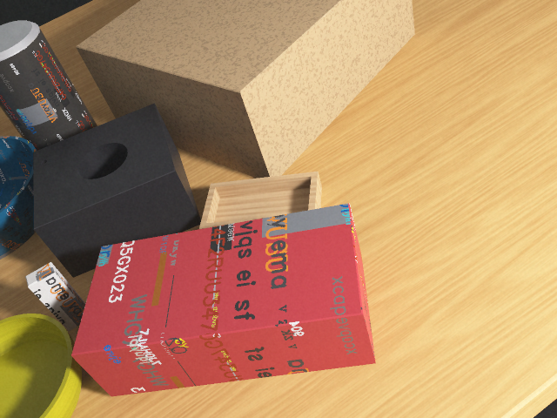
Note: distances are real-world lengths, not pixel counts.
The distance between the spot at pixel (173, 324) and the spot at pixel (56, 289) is 10.8 cm.
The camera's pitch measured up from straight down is 46 degrees.
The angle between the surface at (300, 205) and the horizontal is 0 degrees.
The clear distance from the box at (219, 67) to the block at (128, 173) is 0.5 cm.
